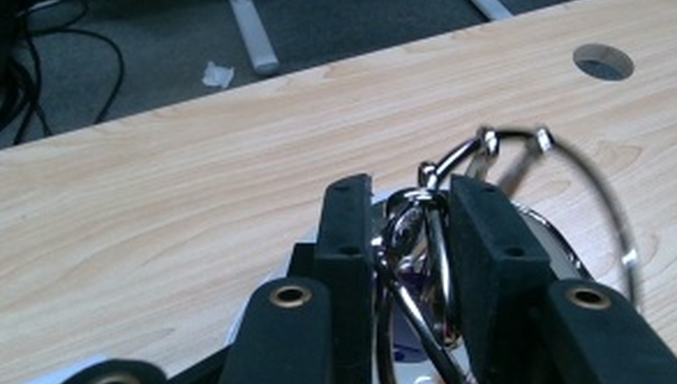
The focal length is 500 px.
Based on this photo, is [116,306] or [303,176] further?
[303,176]

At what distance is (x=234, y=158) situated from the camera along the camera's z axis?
345 mm

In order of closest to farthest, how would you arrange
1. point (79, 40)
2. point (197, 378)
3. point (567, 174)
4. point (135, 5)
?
point (197, 378) < point (567, 174) < point (79, 40) < point (135, 5)

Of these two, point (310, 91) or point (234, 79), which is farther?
point (234, 79)

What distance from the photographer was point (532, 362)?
2.99 inches

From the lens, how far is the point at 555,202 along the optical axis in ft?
1.039

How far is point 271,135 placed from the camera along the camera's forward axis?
1.175 ft

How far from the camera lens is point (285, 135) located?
358 mm

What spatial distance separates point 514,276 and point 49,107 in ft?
4.902

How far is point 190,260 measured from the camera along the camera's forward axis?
0.973ft

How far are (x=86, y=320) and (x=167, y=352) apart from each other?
5.0 cm

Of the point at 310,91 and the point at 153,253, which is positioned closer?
the point at 153,253

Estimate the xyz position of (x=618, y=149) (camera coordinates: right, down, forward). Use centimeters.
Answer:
(19.7, -3.0, 34.4)

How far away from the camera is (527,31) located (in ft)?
1.414

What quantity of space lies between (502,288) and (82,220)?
301 millimetres

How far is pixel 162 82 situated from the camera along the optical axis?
4.544 ft

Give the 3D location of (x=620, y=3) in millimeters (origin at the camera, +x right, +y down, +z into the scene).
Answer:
(265, -177, 457)

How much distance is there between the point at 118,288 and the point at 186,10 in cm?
149.2

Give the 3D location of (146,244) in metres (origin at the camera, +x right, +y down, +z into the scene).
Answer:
(-0.114, 0.031, 0.304)

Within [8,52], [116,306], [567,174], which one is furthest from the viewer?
[8,52]

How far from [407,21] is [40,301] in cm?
146.3

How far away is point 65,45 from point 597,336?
171.1 centimetres

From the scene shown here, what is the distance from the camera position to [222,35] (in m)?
1.511
